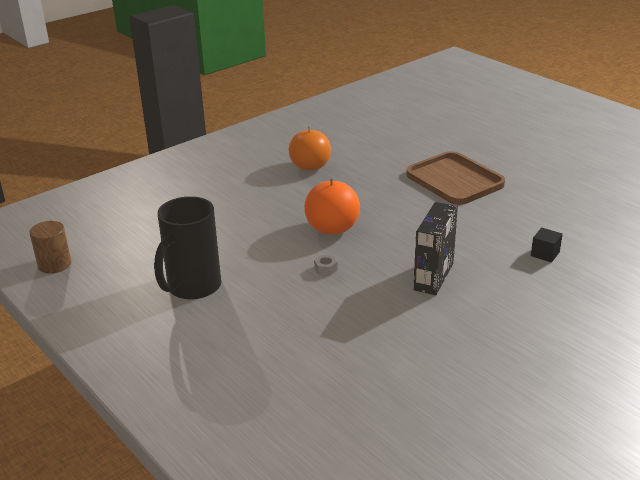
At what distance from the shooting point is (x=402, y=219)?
3.874 feet

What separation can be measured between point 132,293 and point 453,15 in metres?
3.03

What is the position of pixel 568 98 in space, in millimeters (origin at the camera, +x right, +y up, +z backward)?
(439, 250, -1511)

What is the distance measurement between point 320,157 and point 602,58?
7.797ft

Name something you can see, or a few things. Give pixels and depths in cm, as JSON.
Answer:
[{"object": "nut", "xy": [325, 265], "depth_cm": 106.7}, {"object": "mug", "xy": [188, 248], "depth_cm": 99.6}]

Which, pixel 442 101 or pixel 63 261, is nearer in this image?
pixel 63 261

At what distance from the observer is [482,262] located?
3.572ft

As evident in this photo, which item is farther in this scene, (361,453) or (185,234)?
(185,234)

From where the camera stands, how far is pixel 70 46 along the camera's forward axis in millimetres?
3543

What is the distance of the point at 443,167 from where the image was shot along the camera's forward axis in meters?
1.30

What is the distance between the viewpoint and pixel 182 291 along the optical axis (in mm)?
1031

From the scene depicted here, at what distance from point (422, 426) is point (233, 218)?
46.1 centimetres

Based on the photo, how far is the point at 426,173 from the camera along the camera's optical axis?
128.4 centimetres

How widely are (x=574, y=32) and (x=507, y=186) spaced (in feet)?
8.39

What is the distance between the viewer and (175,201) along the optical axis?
1.03 metres

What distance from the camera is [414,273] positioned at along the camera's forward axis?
1.03 m

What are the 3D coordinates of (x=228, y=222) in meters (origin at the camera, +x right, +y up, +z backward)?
(-0.127, 0.024, -1.184)

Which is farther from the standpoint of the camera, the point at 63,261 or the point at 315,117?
the point at 315,117
